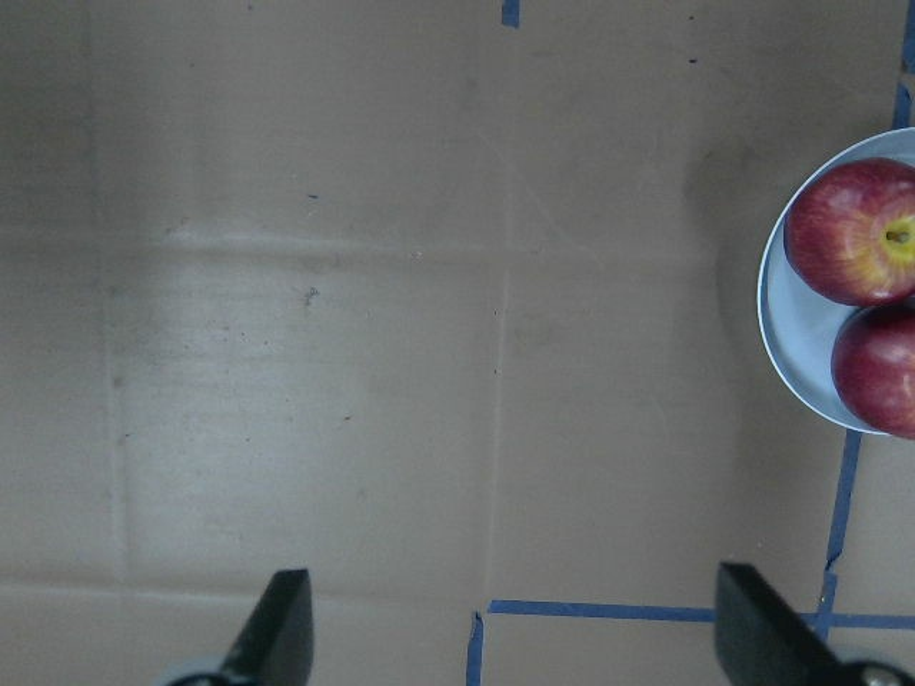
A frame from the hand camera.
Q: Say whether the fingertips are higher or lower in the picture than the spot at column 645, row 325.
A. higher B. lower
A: B
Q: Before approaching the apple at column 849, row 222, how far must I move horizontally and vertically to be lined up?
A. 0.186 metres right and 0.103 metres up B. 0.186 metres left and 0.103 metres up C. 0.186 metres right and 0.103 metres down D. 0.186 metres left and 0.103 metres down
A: A
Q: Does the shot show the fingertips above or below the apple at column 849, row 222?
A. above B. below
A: B
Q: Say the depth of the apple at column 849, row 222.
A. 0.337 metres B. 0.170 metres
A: A
